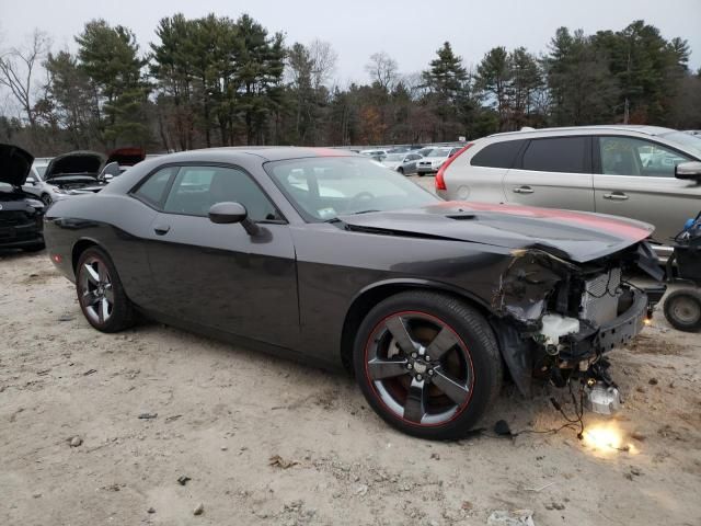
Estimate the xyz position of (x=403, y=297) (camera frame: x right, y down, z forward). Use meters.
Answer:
(0.27, 0.17, 2.62)

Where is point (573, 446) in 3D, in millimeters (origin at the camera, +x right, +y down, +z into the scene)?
(1124, 925, 2605)

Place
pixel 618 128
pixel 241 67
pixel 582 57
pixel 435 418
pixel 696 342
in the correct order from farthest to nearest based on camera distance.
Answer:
pixel 582 57
pixel 241 67
pixel 618 128
pixel 696 342
pixel 435 418

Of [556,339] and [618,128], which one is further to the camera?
[618,128]

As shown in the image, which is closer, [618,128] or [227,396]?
[227,396]

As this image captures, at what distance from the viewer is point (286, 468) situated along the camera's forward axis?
253 cm

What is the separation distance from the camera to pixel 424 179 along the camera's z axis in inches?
1093

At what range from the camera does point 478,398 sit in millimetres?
2461

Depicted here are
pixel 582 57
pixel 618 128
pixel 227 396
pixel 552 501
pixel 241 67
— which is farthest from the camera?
pixel 582 57

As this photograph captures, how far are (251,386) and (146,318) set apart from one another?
154 centimetres

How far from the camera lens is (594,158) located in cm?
546

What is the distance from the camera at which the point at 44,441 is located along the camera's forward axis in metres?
2.85

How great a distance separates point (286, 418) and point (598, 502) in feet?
5.38

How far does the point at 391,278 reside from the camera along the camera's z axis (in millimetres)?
2650

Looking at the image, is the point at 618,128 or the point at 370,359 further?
the point at 618,128

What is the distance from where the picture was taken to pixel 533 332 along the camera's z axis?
2.40 meters

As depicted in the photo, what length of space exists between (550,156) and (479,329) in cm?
398

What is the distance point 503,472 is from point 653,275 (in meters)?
1.63

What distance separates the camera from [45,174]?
1230cm

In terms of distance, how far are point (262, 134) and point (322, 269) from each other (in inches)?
2196

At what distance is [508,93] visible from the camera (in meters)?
71.1

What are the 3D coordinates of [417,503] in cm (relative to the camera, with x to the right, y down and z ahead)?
(29, 104, 224)

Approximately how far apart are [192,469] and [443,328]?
4.65ft
